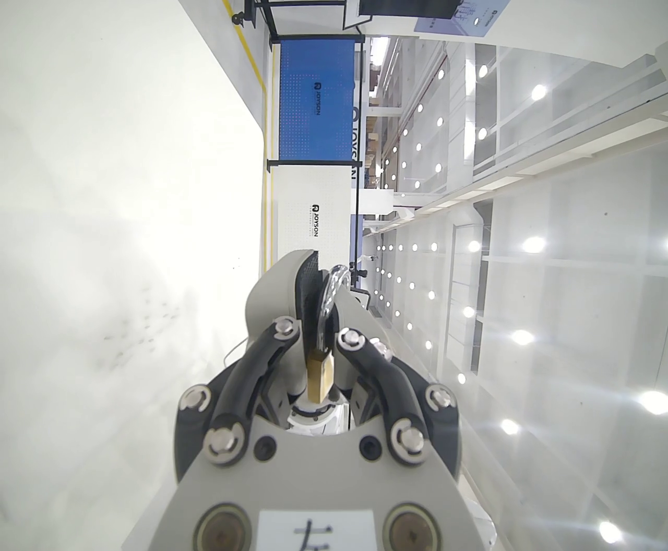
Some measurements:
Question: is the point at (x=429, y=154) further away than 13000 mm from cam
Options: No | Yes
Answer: No

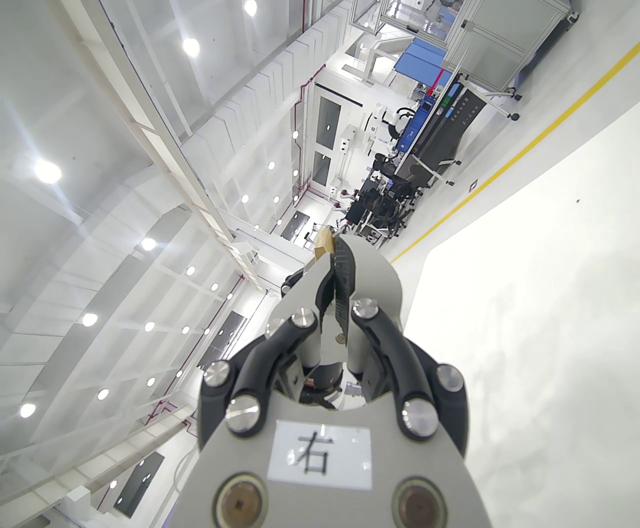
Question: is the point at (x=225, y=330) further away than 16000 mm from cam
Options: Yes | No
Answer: No

